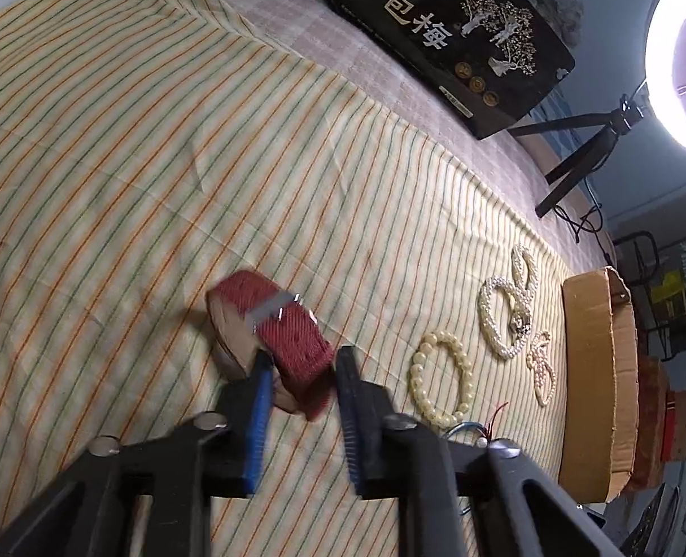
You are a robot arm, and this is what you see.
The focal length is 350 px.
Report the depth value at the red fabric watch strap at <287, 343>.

4.3in

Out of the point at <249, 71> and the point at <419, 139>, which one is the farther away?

The point at <419, 139>

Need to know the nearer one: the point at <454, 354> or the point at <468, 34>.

The point at <454, 354>

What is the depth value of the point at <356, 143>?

8.7in

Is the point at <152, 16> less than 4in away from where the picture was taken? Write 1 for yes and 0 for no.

0

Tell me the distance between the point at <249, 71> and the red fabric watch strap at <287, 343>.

6.9in

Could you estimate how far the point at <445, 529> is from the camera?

1.9in

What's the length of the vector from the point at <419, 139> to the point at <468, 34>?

5.2in

